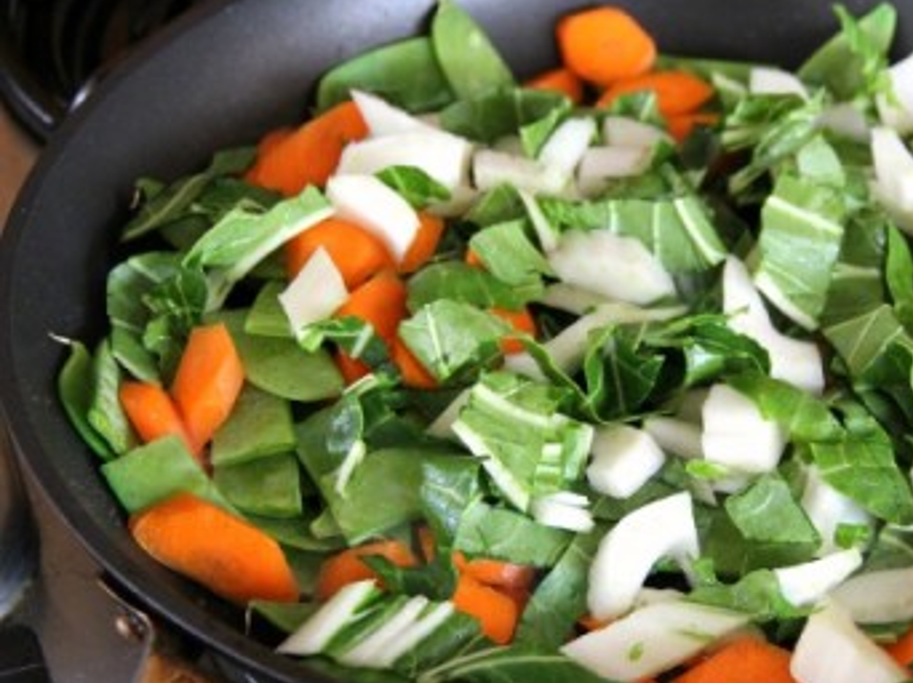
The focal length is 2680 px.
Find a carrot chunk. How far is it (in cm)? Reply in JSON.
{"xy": [214, 548], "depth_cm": 55.5}
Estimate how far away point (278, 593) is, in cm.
56.2
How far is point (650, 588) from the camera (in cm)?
57.2
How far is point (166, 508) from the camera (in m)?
0.561
